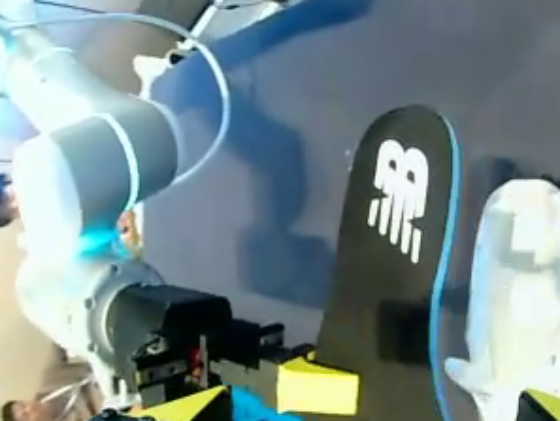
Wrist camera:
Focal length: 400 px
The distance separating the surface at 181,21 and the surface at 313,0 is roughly 107.5 cm.
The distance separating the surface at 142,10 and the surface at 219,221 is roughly 115.6 cm.
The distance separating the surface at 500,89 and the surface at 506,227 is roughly 16.4 cm.
